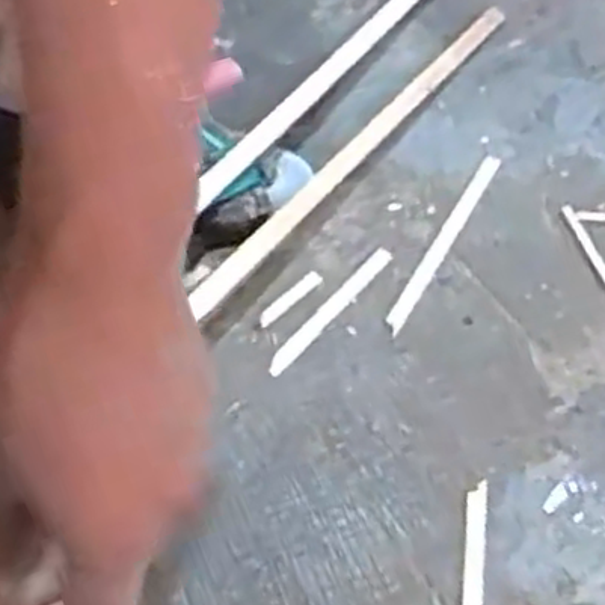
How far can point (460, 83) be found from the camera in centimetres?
95.8

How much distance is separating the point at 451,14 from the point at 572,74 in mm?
135

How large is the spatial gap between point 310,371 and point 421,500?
0.431ft

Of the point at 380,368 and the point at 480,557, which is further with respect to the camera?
the point at 380,368

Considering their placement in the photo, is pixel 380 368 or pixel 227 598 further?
pixel 380 368

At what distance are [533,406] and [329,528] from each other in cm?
17.8

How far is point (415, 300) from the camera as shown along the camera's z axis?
79.2cm

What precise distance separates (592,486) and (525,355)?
0.374 ft

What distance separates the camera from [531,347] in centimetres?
77.5

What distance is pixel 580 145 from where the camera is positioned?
0.91 metres

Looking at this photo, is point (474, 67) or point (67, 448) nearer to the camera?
point (67, 448)

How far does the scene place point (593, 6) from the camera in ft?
3.41

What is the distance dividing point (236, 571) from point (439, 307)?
0.27 meters

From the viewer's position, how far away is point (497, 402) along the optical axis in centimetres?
74.1

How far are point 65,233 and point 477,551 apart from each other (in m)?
0.46

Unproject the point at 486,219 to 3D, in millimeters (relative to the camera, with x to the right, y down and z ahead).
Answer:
(150, -68, 842)

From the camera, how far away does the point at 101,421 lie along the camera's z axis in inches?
12.17

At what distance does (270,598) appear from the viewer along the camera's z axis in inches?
25.51

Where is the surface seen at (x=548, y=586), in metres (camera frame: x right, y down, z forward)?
(0.157, 0.183, 0.656)

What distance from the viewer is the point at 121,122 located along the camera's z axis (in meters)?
0.29

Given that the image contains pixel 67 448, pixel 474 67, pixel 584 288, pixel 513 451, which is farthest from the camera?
pixel 474 67

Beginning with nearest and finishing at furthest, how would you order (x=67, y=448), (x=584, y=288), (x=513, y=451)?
1. (x=67, y=448)
2. (x=513, y=451)
3. (x=584, y=288)

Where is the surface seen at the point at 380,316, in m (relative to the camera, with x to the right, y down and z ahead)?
(0.060, 0.011, 0.781)
